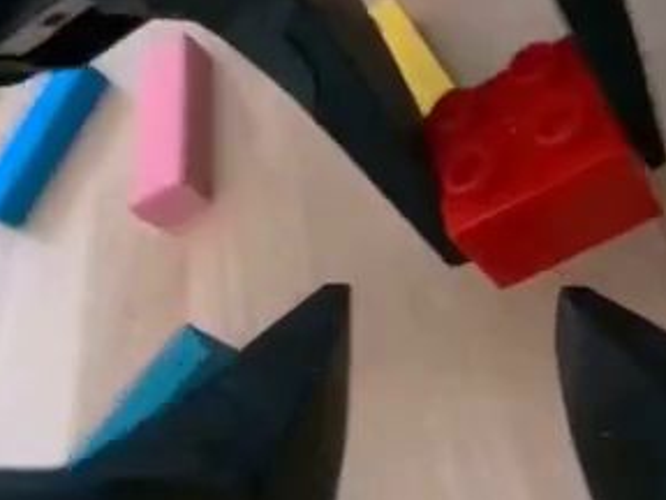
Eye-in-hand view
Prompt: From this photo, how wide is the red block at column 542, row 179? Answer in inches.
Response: approx. 1.2 in

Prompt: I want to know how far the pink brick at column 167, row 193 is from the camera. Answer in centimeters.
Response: approx. 25.1 cm

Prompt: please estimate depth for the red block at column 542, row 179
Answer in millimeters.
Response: approx. 116 mm

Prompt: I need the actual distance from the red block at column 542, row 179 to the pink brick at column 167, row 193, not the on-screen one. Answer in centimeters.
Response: approx. 16.8 cm

